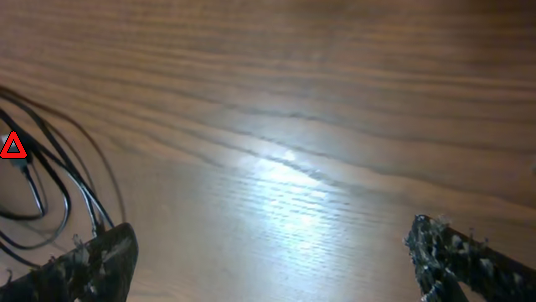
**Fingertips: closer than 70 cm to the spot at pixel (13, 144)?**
yes

